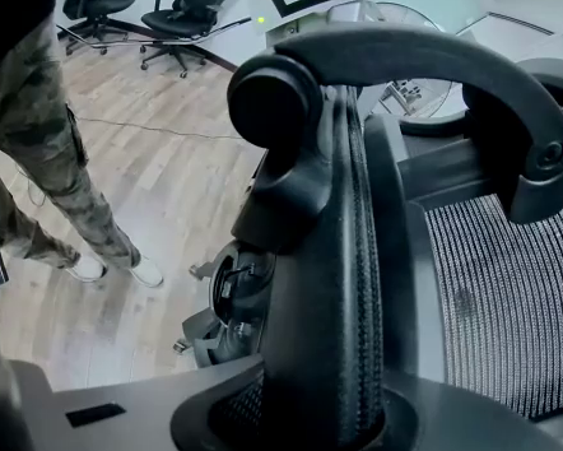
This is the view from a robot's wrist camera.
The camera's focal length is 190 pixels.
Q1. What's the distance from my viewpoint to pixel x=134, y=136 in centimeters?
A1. Maybe 104.2 cm.

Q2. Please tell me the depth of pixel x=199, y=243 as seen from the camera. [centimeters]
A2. Close to 101.3 cm.

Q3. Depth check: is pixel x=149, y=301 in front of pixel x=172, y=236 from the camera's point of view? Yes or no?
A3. yes

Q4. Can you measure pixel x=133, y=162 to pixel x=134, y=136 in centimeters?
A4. Roughly 21.0 cm in a straight line.

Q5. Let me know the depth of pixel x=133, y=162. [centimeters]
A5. Somewhere near 98.6 cm.

